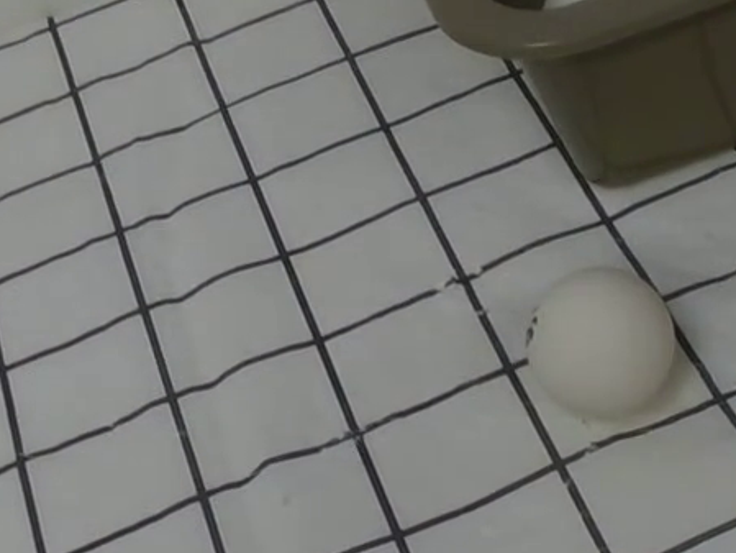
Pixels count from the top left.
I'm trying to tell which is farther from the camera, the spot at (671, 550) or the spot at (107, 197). the spot at (107, 197)
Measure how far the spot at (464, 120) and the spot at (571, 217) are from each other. 60 mm
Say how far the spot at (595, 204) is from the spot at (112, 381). 157 mm
